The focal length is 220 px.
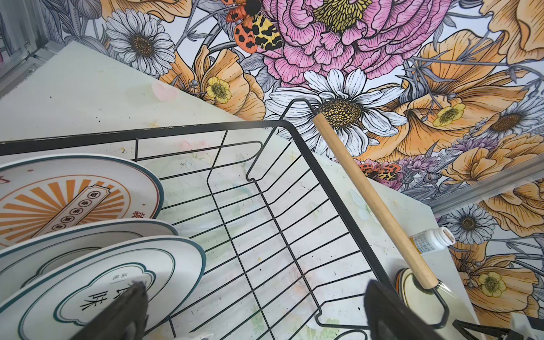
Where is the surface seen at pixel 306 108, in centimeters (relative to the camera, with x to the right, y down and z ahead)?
(8.0, -13.8, 53.4)

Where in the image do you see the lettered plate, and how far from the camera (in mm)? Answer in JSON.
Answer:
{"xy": [97, 286], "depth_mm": 176}

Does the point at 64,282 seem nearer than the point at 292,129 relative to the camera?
Yes

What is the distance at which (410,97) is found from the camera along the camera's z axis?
514mm

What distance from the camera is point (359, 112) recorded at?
54.5cm

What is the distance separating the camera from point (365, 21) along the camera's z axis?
0.400 m

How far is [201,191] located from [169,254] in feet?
0.613

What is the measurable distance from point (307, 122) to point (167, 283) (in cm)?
45.0

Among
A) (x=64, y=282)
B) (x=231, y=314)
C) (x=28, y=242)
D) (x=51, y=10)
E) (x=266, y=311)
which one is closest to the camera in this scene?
(x=28, y=242)

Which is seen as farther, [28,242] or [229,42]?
[229,42]

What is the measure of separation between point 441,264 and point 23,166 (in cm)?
88.7

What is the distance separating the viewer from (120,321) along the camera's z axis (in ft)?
0.227

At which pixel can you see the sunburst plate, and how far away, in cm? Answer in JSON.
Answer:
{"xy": [52, 204], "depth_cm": 19.3}

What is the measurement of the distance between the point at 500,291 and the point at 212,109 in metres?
0.904

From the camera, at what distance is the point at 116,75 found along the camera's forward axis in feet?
1.400

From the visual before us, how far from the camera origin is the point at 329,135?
1.081 feet

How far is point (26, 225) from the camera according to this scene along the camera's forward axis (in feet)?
0.624

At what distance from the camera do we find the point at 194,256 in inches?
9.03

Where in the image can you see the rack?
[189,131]

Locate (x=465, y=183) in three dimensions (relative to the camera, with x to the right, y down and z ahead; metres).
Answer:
(0.620, 0.041, 0.757)
